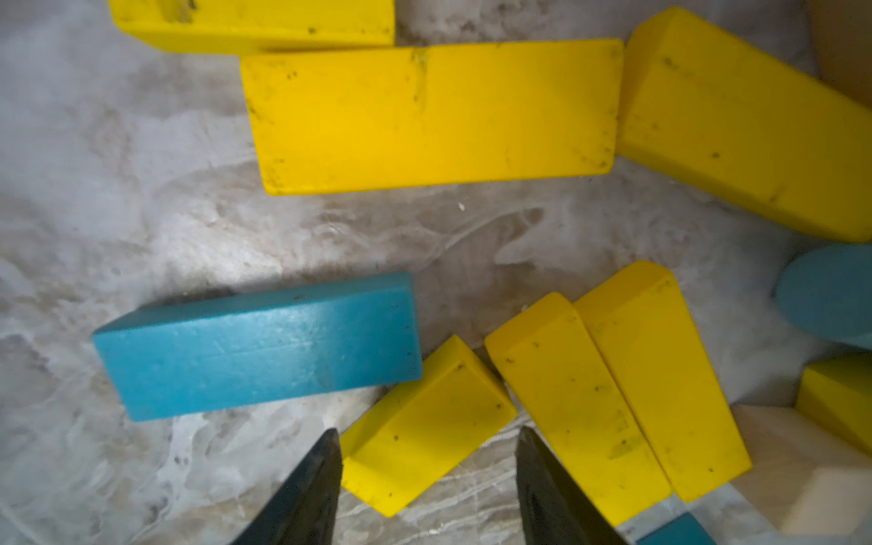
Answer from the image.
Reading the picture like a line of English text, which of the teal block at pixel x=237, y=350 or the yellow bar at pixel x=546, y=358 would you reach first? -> the teal block
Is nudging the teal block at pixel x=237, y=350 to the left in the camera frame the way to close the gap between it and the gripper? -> no
